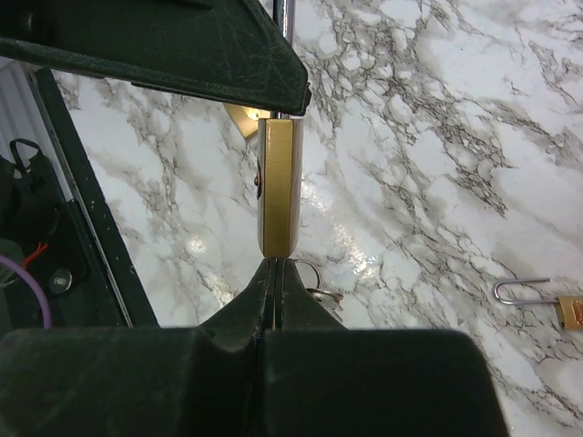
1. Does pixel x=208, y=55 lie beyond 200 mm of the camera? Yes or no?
no
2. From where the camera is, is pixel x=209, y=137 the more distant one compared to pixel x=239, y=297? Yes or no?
yes
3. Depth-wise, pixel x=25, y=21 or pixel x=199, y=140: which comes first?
pixel x=25, y=21
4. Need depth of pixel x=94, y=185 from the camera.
about 468 mm
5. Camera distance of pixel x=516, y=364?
about 328 mm
